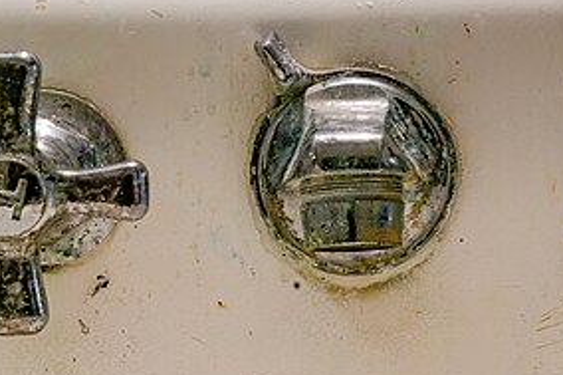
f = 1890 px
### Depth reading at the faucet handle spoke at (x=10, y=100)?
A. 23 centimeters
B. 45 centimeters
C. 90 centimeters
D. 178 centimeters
B. 45 centimeters

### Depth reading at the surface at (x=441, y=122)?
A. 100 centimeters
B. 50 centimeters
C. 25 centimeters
B. 50 centimeters

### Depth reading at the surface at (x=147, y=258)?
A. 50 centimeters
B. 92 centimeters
A. 50 centimeters

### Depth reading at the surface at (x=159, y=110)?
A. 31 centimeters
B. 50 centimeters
B. 50 centimeters

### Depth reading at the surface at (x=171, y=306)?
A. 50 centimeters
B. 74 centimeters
A. 50 centimeters

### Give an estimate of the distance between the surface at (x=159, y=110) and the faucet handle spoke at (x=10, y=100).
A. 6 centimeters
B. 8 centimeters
A. 6 centimeters

